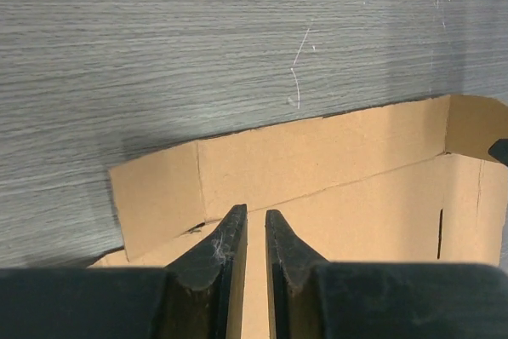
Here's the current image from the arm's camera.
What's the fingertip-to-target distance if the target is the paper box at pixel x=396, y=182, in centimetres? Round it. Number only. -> 20
